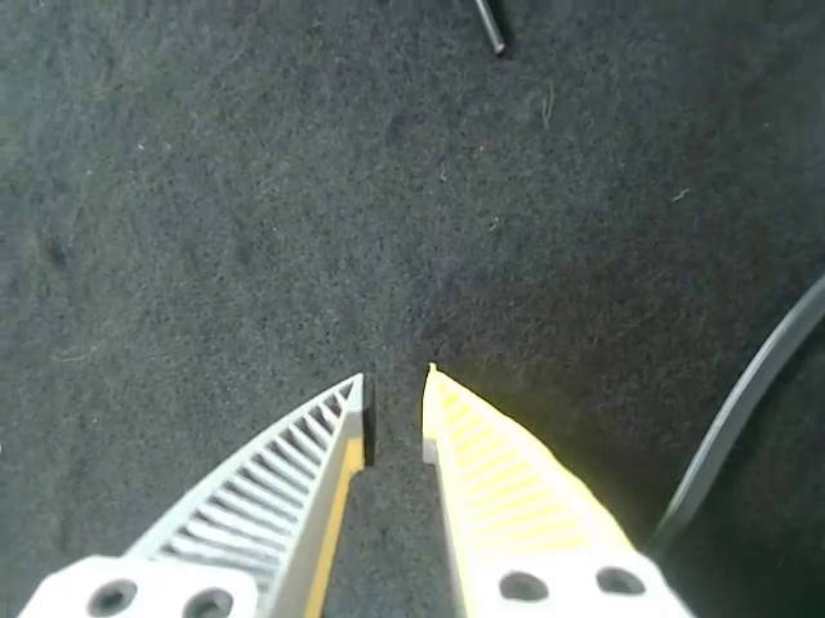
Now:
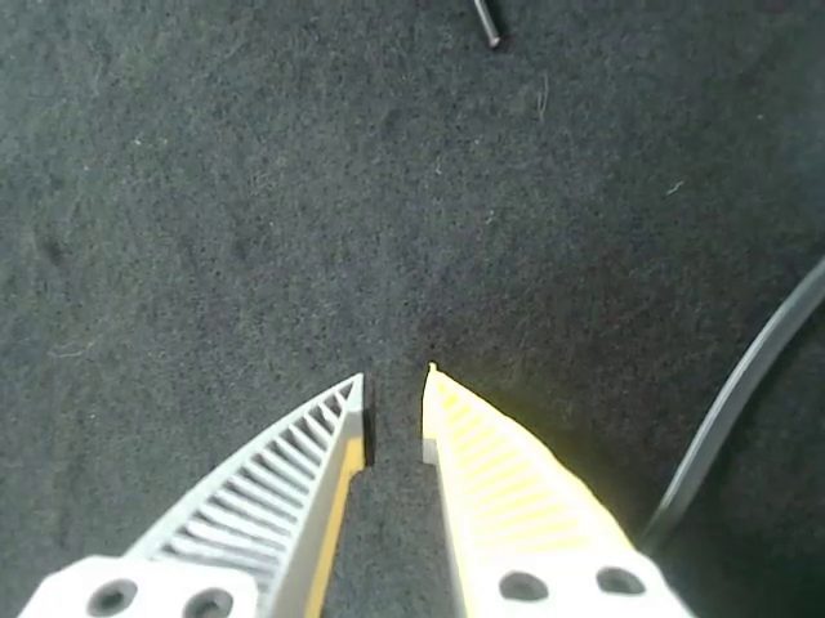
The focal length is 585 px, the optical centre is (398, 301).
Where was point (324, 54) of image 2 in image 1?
[328, 60]
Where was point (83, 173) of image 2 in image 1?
[86, 177]
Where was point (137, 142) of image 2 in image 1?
[140, 147]
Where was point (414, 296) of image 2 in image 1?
[418, 303]
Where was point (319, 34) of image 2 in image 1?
[323, 39]
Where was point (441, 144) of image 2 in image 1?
[445, 151]
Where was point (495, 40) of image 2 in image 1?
[500, 47]
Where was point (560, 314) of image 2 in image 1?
[564, 322]
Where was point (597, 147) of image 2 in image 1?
[602, 154]
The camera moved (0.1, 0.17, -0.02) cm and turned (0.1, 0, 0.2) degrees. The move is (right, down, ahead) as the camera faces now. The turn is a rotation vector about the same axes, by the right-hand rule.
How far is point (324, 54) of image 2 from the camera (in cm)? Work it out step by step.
Match in image 1: (328, 60)
Lens distortion: small
Without the rotation = (328, 60) rotated by (-0.1, 0, -0.2) degrees = (327, 61)
Disparity in y = 61 - 54 = 7 px, too small to triangulate
Depth by eye ~ 14.7 cm
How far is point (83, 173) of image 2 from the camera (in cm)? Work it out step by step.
Match in image 1: (86, 177)
Lens distortion: small
Without the rotation = (86, 177) rotated by (-0.1, 0, -0.2) degrees = (86, 179)
Disparity in y = 179 - 173 = 6 px, too small to triangulate
Depth by eye ~ 17.0 cm
